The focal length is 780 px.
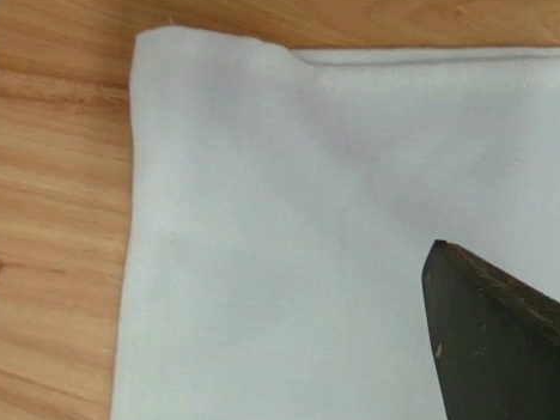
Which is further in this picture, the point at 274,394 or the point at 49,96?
the point at 274,394

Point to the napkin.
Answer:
(511, 263)

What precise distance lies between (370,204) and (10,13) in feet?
0.478

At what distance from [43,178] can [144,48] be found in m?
0.060

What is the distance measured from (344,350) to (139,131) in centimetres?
11.0

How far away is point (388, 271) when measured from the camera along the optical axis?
288 millimetres

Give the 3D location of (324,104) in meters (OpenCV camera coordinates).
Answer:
(0.015, -0.037, 0.276)

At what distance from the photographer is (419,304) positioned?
29.1cm

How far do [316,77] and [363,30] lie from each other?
0.90 inches

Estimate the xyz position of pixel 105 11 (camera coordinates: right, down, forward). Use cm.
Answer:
(-6.2, -7.0, 26.7)

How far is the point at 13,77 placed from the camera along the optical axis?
0.886ft

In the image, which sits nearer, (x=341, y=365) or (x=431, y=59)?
(x=431, y=59)

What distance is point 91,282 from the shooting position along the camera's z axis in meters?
0.286

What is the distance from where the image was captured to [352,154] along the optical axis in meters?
0.280

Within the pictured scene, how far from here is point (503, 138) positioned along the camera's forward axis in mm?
281

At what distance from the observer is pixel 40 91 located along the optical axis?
27.2 cm

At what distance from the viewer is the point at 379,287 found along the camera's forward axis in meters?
0.290
